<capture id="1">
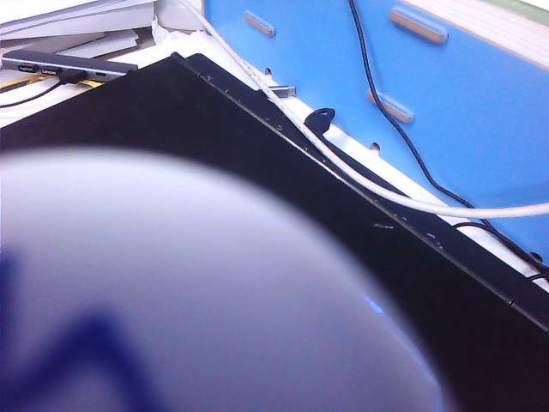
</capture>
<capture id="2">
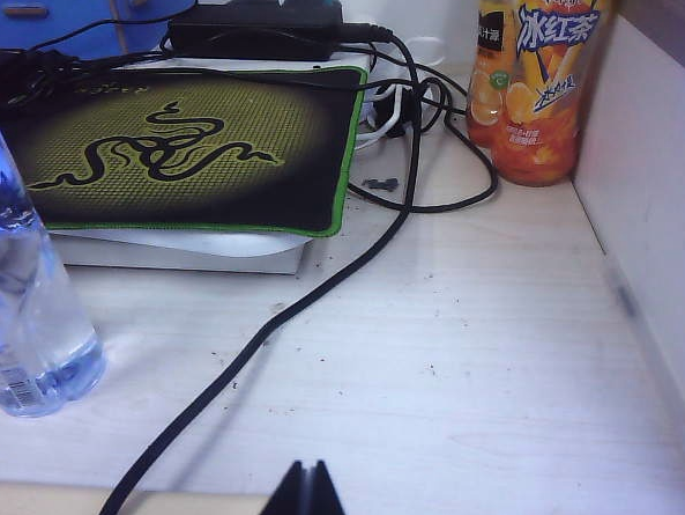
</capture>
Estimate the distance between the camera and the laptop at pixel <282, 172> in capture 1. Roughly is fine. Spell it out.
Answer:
twenty-seven centimetres
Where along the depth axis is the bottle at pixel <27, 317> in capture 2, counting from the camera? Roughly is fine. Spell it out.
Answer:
twenty-four centimetres
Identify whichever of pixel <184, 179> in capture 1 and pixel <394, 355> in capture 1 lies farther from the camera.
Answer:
pixel <184, 179> in capture 1
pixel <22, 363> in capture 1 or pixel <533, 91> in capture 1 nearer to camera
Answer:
pixel <22, 363> in capture 1
